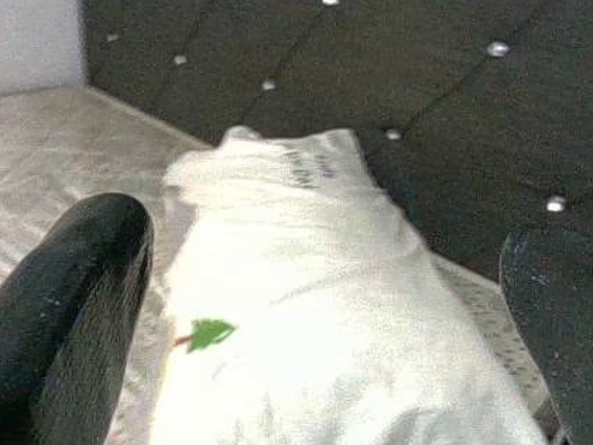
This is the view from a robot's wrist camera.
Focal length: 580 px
Prompt: What distance separates the pillow near (332, 353) from the camera? Measure in cm. Digits only.
Response: 50.8

Prompt: Next, the distance between the pillow near (332, 353) and the spot at (549, 276). Measure in cm. Digits only.
Response: 43.2

Prompt: Work out how far the spot at (153, 414) is from the spot at (259, 239). Measure in cm. Digits only.
Response: 21.0

Prompt: Judging by depth only, is the spot at (501, 389) nearer to the viewer than the spot at (259, 239)? Reply YES or NO.
Response: YES.

